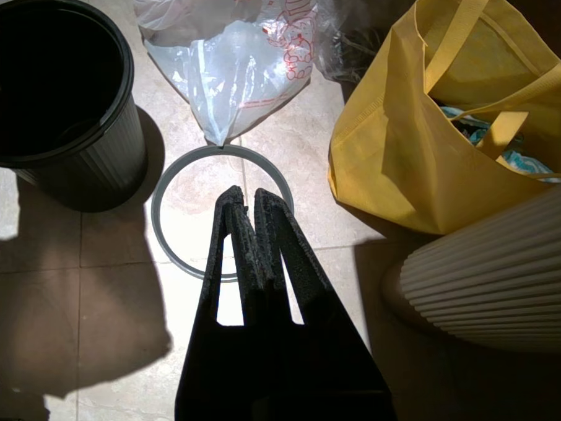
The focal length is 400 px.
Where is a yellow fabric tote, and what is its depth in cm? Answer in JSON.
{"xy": [463, 55], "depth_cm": 49.6}
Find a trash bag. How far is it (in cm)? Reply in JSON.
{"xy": [229, 39], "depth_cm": 74.8}
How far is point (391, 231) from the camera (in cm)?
70.2
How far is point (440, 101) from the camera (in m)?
0.581
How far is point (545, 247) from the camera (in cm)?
34.9
